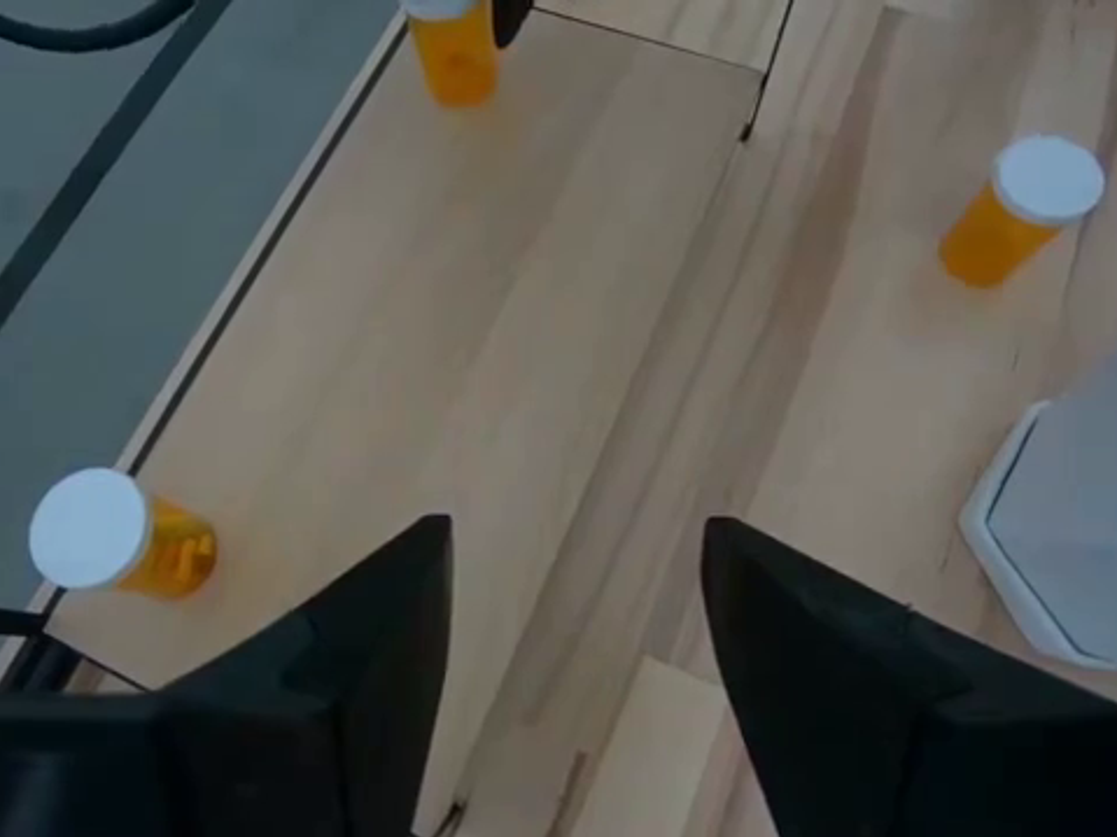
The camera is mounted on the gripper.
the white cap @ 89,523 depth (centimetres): 27.5
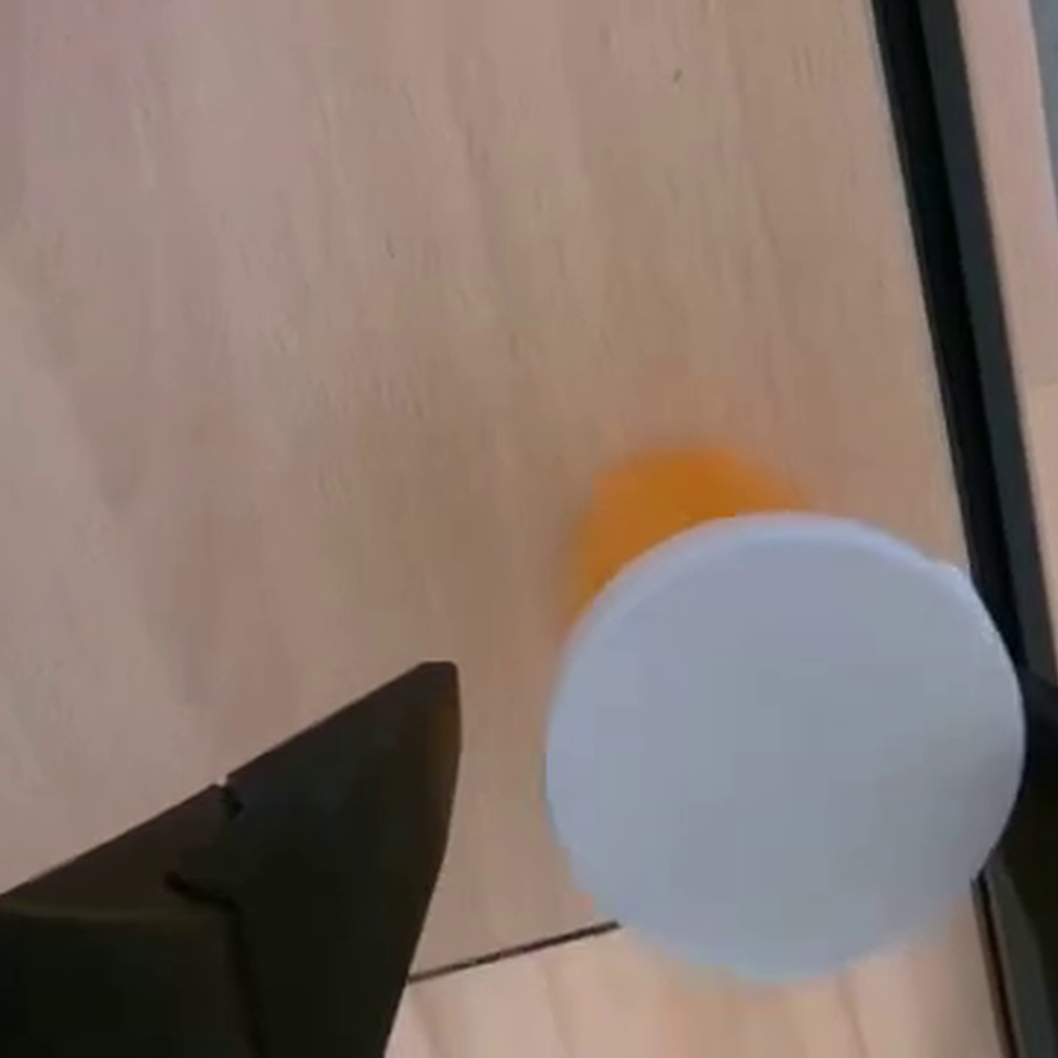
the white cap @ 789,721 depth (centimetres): 8.5
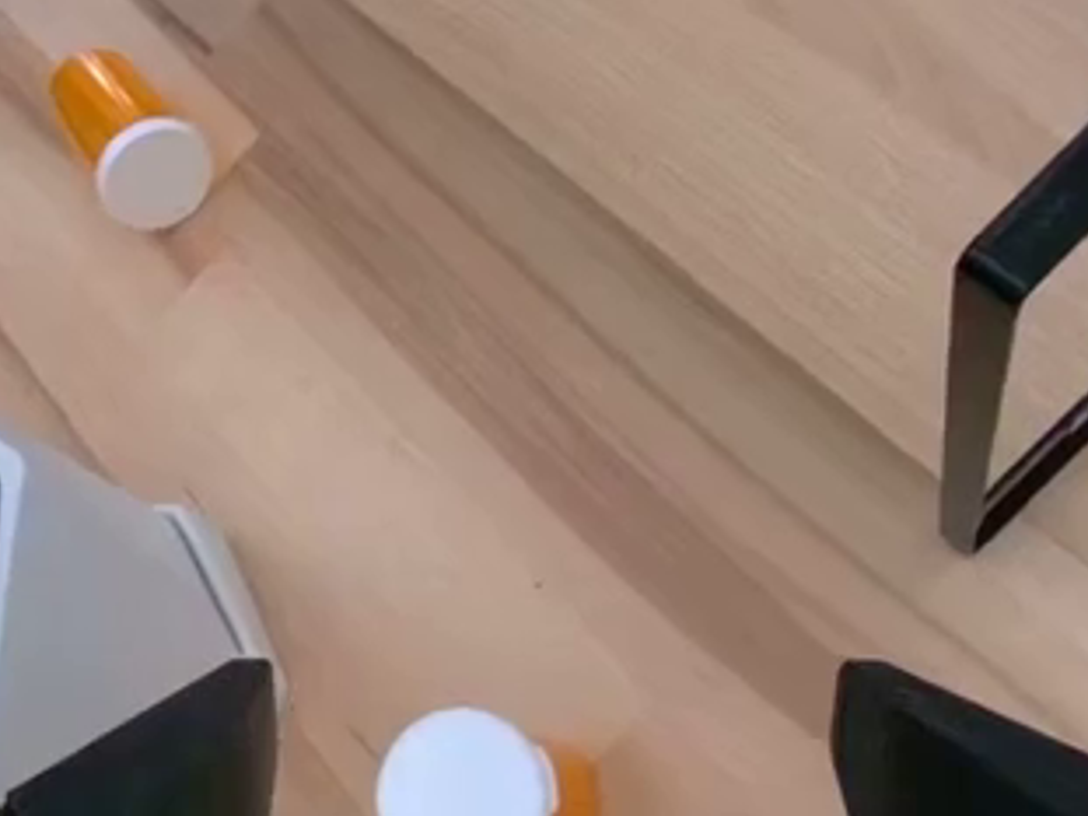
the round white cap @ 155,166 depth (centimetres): 43.5
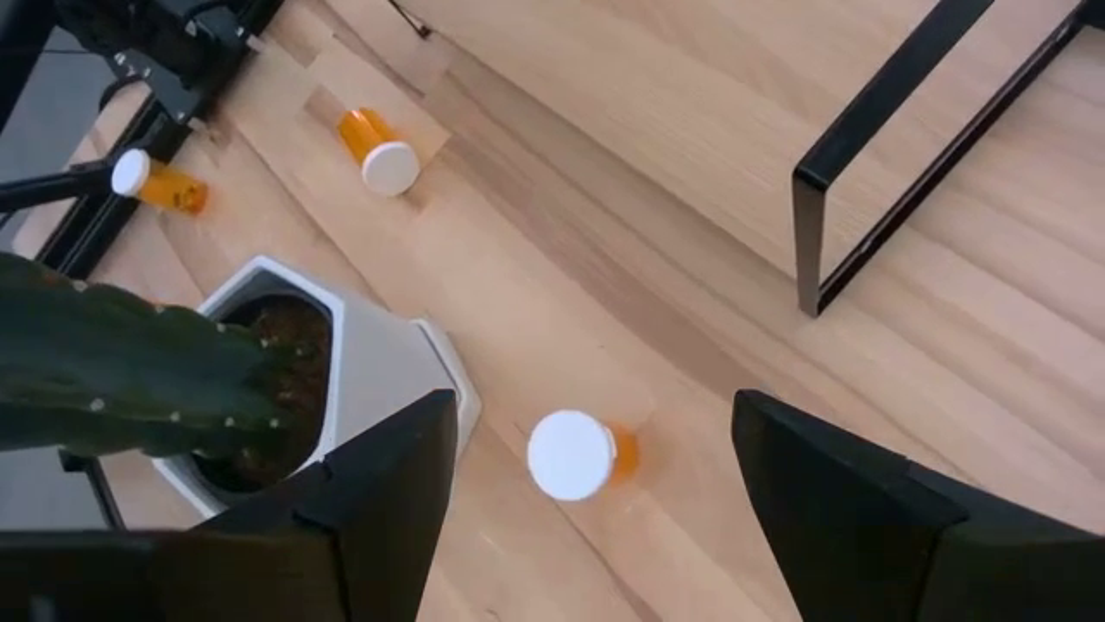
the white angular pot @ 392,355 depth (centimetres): 31.3
